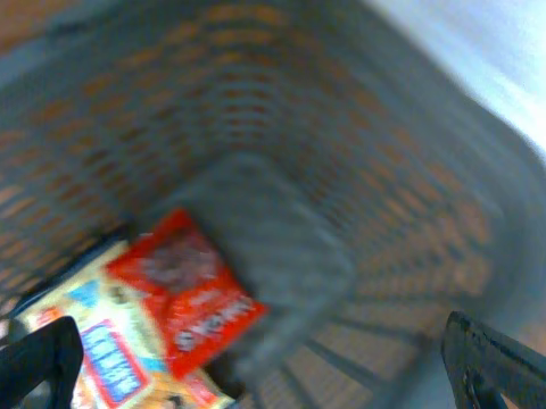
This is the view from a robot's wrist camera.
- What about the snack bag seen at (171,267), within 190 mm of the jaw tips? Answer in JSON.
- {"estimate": false}
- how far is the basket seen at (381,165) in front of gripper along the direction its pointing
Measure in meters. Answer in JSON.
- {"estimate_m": 0.212}
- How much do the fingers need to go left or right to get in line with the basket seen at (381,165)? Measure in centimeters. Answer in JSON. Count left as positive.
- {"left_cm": -9.3}
